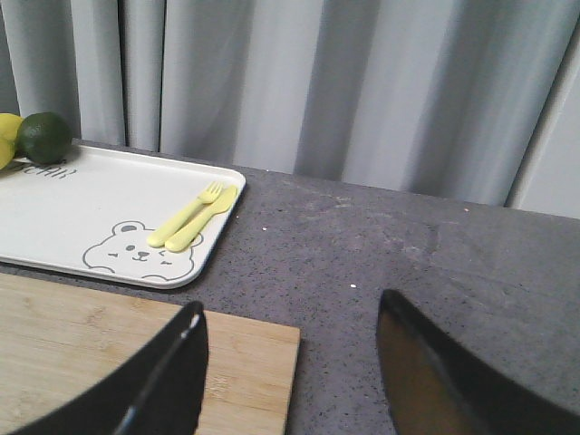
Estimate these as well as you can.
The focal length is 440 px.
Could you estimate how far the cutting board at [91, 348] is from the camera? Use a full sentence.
The cutting board at [91, 348] lies at roughly 34.7 cm from the camera.
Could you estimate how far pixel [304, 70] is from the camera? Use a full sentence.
Pixel [304, 70] lies at roughly 66.7 cm from the camera.
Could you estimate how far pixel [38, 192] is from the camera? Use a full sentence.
Pixel [38, 192] lies at roughly 56.8 cm from the camera.
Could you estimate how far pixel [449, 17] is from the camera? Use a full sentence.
Pixel [449, 17] lies at roughly 58.7 cm from the camera.
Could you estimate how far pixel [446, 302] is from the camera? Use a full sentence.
Pixel [446, 302] lies at roughly 47.0 cm from the camera.
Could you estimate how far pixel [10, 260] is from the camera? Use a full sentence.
Pixel [10, 260] lies at roughly 43.9 cm from the camera.
